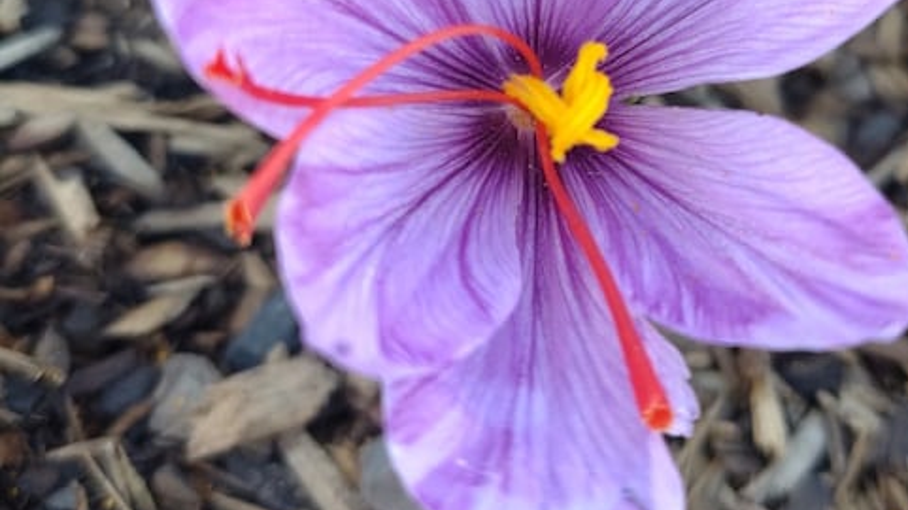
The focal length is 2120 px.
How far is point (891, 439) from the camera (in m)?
0.23
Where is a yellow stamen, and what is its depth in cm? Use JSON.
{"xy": [569, 102], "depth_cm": 17.2}
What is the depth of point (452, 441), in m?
0.15
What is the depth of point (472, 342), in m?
0.16
